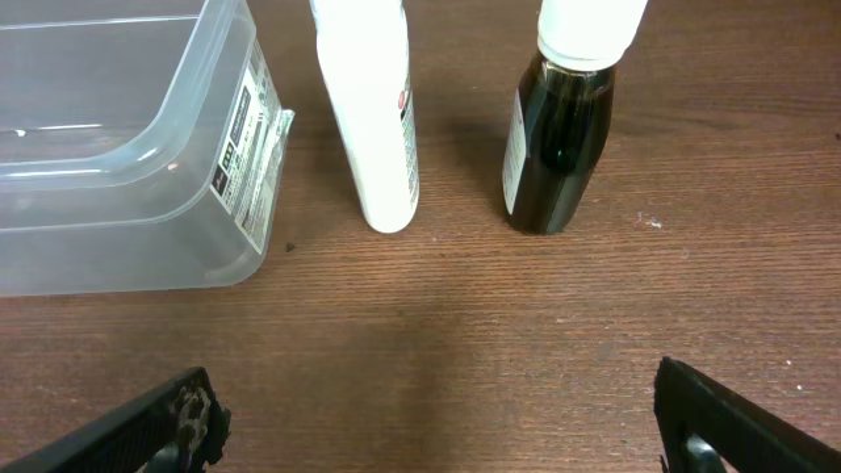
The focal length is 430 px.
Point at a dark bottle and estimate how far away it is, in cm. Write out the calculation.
Position in the image: (565, 91)
Edge pixels: (515, 96), (609, 123)
Size in pixels = sqrt((609 - 515)^2 + (123 - 96)^2) = 98 px
True size ≈ 3.6 cm
Depth = focal length * true size / size in pixels = 430 * 3.6 / 98 = 15.8 cm
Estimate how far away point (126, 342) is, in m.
0.20
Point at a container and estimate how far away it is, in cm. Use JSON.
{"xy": [179, 133], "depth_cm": 12.6}
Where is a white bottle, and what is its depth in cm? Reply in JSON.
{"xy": [363, 38], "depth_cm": 12.9}
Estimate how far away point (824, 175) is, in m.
0.22
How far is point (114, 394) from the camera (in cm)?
18.5
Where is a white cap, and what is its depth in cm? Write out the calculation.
Position in the image: (585, 26)
Edge pixels: (539, 35), (634, 35)
Size in pixels = 634 - 539 = 95 px
True size ≈ 2.8 cm
Depth = focal length * true size / size in pixels = 430 * 2.8 / 95 = 12.7 cm
